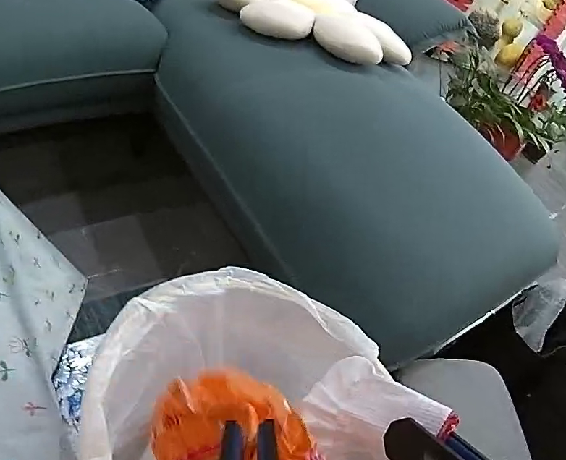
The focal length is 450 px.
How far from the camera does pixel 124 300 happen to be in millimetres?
825

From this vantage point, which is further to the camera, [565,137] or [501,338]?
[565,137]

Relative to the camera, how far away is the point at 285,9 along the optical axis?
2.920 feet

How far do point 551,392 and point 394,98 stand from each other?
68.2 centimetres

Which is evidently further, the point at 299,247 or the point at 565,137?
the point at 565,137

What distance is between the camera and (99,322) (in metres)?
0.76

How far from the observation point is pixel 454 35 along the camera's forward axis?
4.336 feet

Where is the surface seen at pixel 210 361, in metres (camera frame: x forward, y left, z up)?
(0.401, 0.067, -0.123)

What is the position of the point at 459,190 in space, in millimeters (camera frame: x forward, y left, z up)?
(771, -321, 82)

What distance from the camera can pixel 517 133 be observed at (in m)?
1.58

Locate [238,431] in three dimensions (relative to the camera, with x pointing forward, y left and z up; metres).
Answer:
(0.112, 0.012, -0.055)

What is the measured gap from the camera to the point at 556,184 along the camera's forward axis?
316.5 centimetres

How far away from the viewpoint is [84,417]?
8.75 inches

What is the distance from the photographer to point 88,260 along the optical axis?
865 millimetres

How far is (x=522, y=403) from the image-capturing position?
2.605 feet

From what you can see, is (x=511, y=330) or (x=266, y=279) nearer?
(x=266, y=279)

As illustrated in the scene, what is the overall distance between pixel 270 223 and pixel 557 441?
0.74 metres

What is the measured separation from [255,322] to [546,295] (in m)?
0.81

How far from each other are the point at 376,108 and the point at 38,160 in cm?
80.0

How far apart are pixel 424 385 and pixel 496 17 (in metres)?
2.06

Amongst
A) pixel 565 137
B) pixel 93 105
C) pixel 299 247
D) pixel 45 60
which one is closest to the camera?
pixel 299 247

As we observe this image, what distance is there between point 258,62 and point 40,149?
0.62 metres

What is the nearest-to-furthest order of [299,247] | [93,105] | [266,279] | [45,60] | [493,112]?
[266,279] → [299,247] → [45,60] → [93,105] → [493,112]
